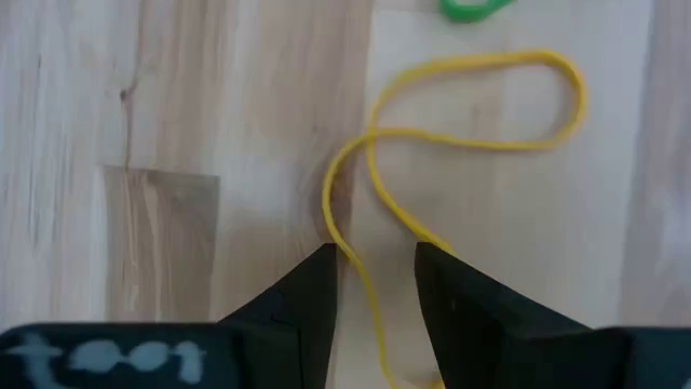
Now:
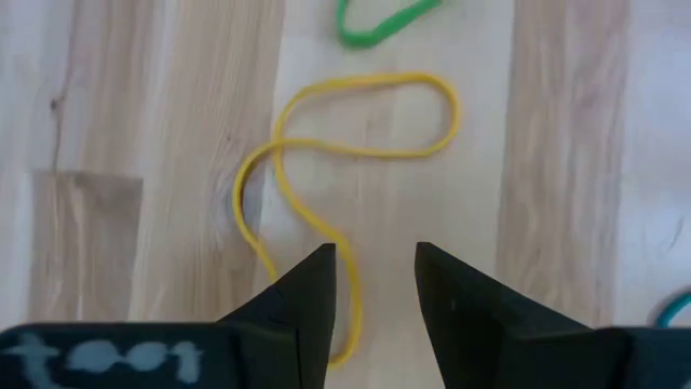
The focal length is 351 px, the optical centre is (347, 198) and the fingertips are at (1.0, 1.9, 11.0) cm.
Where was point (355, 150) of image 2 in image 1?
[459, 142]
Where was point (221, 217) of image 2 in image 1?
[307, 217]
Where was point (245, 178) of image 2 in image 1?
[335, 175]
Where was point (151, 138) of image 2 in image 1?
[228, 131]
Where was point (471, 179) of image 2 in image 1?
[595, 177]
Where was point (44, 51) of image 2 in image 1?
[112, 36]
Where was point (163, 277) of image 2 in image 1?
[244, 281]
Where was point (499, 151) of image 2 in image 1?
[630, 146]
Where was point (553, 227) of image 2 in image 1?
out of view
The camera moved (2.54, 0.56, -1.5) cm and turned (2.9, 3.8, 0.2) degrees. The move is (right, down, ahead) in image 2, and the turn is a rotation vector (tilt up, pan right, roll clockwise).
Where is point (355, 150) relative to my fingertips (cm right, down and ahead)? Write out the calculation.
Same point in image 1: (459, 142)
Lens distortion: small
With the camera's turn undone = (459, 142) rotated by (-2.9, -3.8, -0.2) degrees = (433, 161)
Disparity in x = 433 - 355 = 78 px
Pixels from centre = 433 - 347 = 86 px
Depth = (focal length * move right - pixels from centre * move ahead) / disparity = (351 * 2.54 - 86 * (-1.5)) / 78 = (891.54 - (-129)) / 78 = 1020.54 / 78 = 13.1 cm
Right of the camera = (x - centre x) * depth / focal length = (355 - 347) * 13.1 / 351 = 0.3 cm
Down from the camera = (y - centre y) * depth / focal length = (150 - 198) * 13.1 / 351 = -1.8 cm
Offset = (right, down, depth) - fingertips = (0.3, -1.8, 13.1) - (1.0, 1.9, 11.0) = (-0.7, -3.7, 2.1) cm
Is that point where the fingertips would close? no
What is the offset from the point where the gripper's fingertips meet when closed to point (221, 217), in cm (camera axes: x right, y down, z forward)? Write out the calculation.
Same point in image 1: (307, 217)
Lens distortion: small
With the camera's turn undone = (307, 217) rotated by (-2.9, -3.8, -0.2) degrees = (283, 235)
Disparity in x = 283 - 221 = 62 px
Pixels from centre = 283 - 347 = -64 px
Depth = (focal length * move right - pixels from centre * move ahead) / disparity = (351 * 2.54 - (-64) * (-1.5)) / 62 = (891.54 - 96) / 62 = 795.54 / 62 = 12.8 cm
Right of the camera = (x - centre x) * depth / focal length = (221 - 347) * 12.8 / 351 = -4.6 cm
Down from the camera = (y - centre y) * depth / focal length = (217 - 198) * 12.8 / 351 = 0.7 cm
Offset = (right, down, depth) - fingertips = (-4.6, 0.7, 12.8) - (1.0, 1.9, 11.0) = (-5.6, -1.2, 1.8) cm
Is that point where the fingertips would close? no
